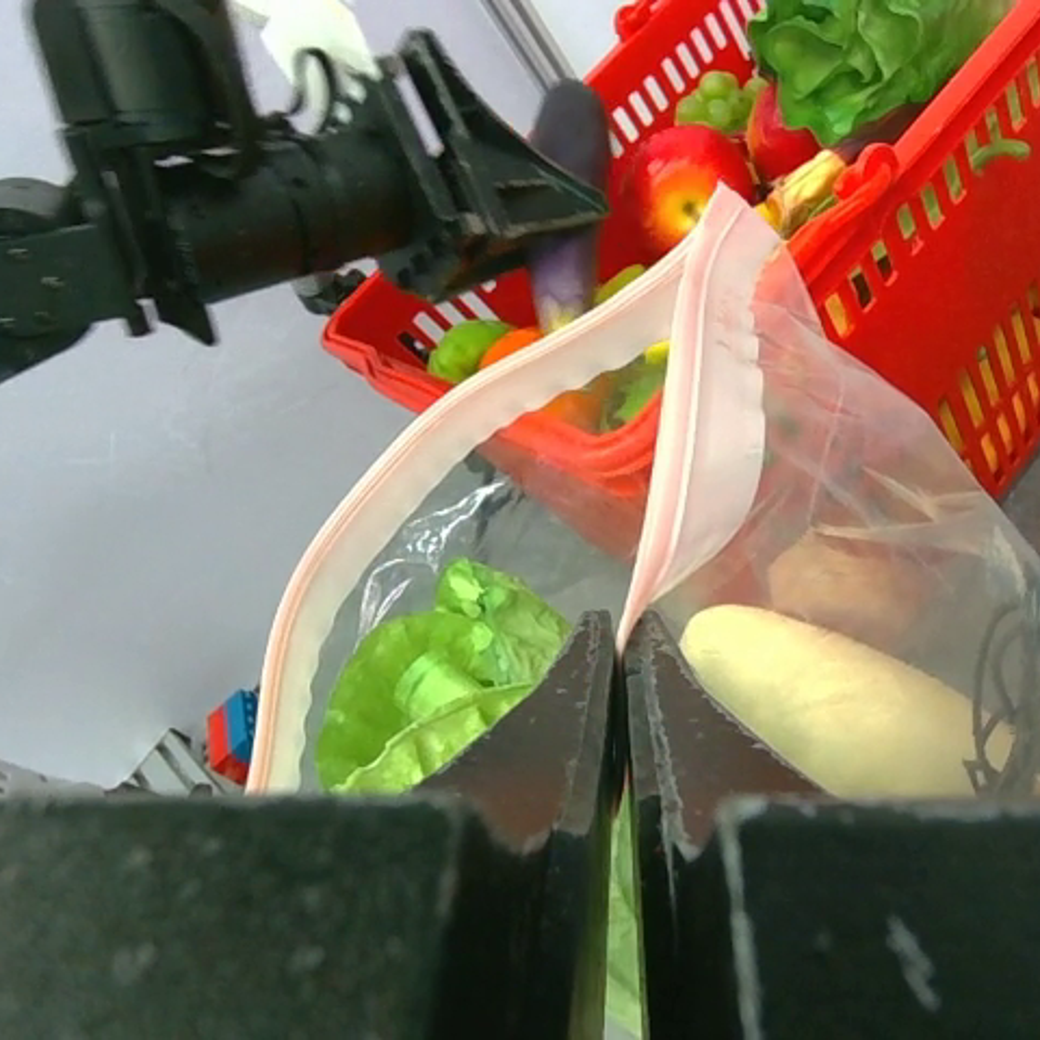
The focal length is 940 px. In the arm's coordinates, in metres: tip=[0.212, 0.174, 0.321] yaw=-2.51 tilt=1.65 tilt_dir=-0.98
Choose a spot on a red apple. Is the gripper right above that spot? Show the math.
Red apple: pixel (690, 161)
Spot straight below the gripper: below the picture
Offset right in the picture ≈ -0.030 m
Offset up in the picture ≈ 0.418 m
Picture right, in the arm's axes = (cos(yaw), sin(yaw)) = (cos(-2.51), sin(-2.51)) = (-0.807, -0.590)
Picture up, in the arm's axes = (-sin(yaw), cos(yaw)) = (0.590, -0.807)
Move = offset right × picture right + offset up × picture up = -0.030 × (-0.807, -0.590) + 0.418 × (0.590, -0.807) = (0.271, -0.320) m
Goal = tip + move = (0.212, 0.174) + (0.271, -0.320) = (0.483, -0.146) m
Length of the move = √(0.271² + (-0.320)²) = 0.419 m
Lined up (within 0.02 m)? 0.419 ≥ 0.02, so no
